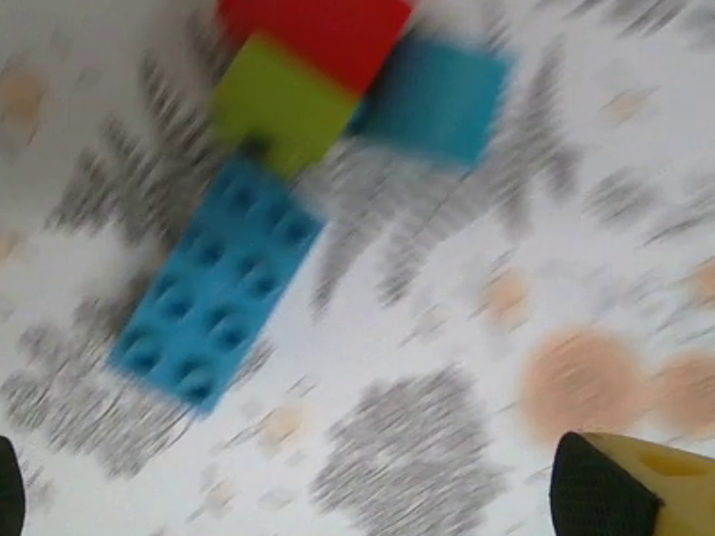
- the small blue brick at (188, 336) len: 0.063 metres
- width of the lime green brick at (276, 100): 0.031 metres
- the small blue brick at (188, 336) width estimate: 0.030 metres
